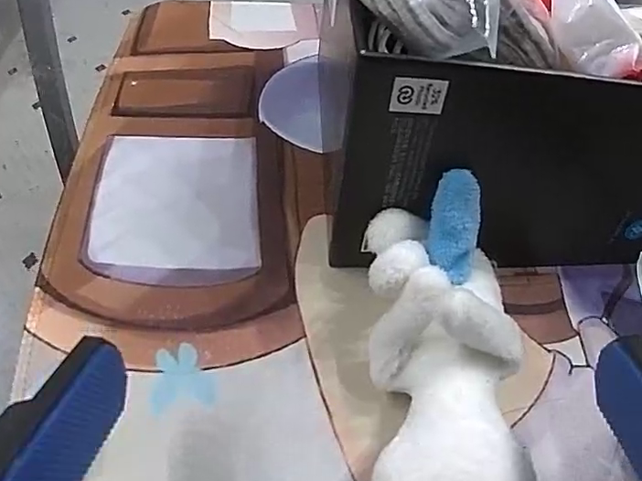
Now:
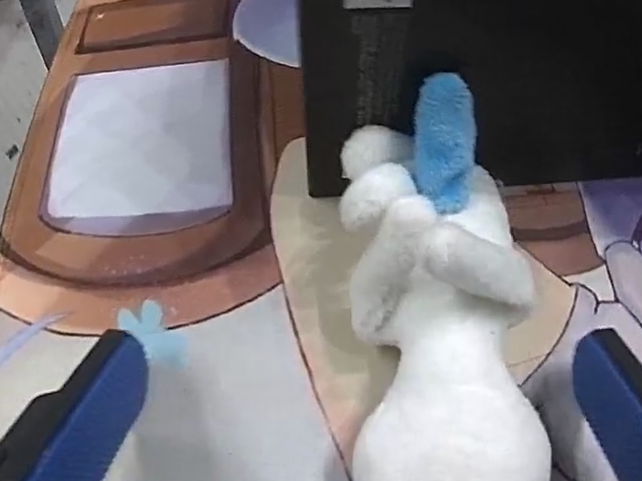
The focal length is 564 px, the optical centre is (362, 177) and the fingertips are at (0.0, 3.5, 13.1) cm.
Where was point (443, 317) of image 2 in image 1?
[449, 367]
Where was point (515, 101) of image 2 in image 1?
[512, 195]
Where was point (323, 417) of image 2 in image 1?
[340, 451]
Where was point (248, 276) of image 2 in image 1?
[274, 330]
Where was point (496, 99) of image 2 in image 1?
[497, 193]
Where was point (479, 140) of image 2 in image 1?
[482, 226]
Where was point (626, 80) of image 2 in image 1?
[604, 181]
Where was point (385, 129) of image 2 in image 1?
[405, 212]
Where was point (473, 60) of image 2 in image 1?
[482, 160]
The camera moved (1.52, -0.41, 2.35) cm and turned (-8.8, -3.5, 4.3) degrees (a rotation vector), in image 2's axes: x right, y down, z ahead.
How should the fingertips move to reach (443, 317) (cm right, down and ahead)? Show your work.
Match in image 1: (449, 367)
Lens distortion: too large to triangulate
Depth ≈ 10.5 cm
Right of the camera = (x - centre x) · depth / focal length = (443 - 362) · 10.5 / 564 = 1.5 cm
Down from the camera = (y - centre y) · depth / focal length = (317 - 177) · 10.5 / 564 = 2.6 cm
From the fingertips = (right, down, depth) - fingertips = (1.5, 2.6, 10.5) - (0.0, 3.5, 13.1) = (1.5, -0.9, -2.6) cm
Would the fingertips close on that exact spot? maybe
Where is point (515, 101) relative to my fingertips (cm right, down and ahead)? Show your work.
Match in image 1: (512, 195)
Lens distortion: small
Without the rotation = (512, 195) rotated by (8.8, 3.5, -4.3) degrees = (549, 95)
Shift in x = 549 - 515 = 34 px
Pixels from centre = 549 - 362 = 187 px
Depth = (focal length · move right - pixels from centre · move ahead) / shift = (564 · 1.52 - 187 · 2.35) / 34 = (857.28 - 439.45) / 34 = 417.83 / 34 = 12.3 cm
Right of the camera ≈ 3.5 cm
Down from the camera ≈ -1.7 cm
From the fingertips = (right, down, depth) - fingertips = (3.5, -1.7, 12.3) - (0.0, 3.5, 13.1) = (3.5, -5.2, -0.8) cm
Would the fingertips close on that exact spot? no
